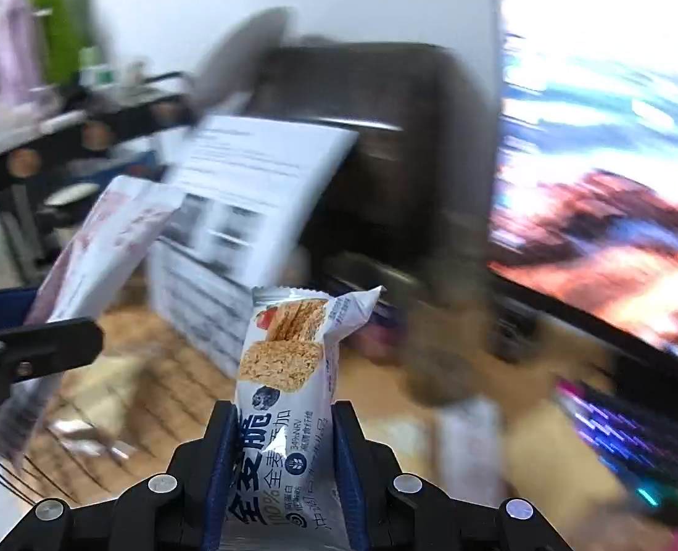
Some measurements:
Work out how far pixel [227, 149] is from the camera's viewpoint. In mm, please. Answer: 424 mm.
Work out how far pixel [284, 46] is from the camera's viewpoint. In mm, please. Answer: 490 mm.
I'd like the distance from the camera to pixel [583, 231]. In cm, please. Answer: 26.9 cm.
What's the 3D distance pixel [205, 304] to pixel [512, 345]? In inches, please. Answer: 13.4 in.
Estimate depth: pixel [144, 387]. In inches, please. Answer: 14.2 in.
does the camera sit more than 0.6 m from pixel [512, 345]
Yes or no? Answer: No.
